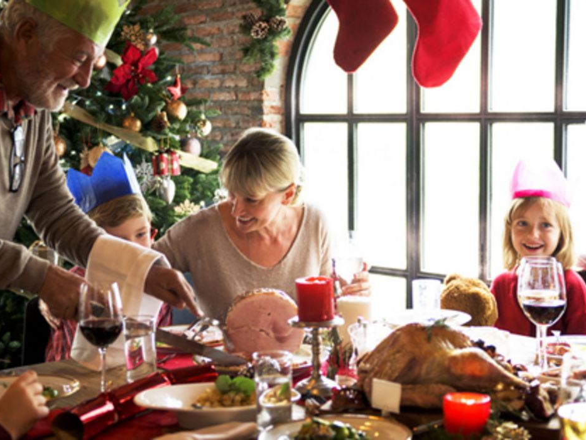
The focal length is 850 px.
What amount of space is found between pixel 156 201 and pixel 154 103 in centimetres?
49

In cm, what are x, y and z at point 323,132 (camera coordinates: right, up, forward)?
(18, 52, 502)

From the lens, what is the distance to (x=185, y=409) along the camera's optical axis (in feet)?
5.01

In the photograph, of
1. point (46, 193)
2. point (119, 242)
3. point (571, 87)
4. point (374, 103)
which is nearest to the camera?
point (119, 242)

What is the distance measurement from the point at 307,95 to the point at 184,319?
2.40 m

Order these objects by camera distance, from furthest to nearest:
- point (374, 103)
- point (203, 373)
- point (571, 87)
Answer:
1. point (374, 103)
2. point (571, 87)
3. point (203, 373)

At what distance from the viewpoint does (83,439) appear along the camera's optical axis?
1.51m

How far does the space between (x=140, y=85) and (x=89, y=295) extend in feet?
8.64

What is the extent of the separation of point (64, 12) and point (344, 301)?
3.59ft

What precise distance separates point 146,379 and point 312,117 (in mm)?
3476

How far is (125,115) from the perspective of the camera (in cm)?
420

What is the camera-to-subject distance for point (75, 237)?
2.54 m

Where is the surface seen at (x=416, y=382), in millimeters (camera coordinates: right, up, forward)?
(227, -300, 1559)

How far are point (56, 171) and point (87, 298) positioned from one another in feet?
3.42

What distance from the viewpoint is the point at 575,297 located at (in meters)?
2.68

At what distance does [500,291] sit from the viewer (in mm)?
2911

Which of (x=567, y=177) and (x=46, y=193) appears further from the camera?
(x=567, y=177)

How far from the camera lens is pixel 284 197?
2835mm

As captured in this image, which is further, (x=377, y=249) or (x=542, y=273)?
(x=377, y=249)

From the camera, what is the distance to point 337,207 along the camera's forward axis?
5055 mm

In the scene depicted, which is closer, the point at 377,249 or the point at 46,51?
the point at 46,51

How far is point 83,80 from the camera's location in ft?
7.99

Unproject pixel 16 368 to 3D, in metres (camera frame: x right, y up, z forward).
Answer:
(-0.66, -0.35, 2.02)
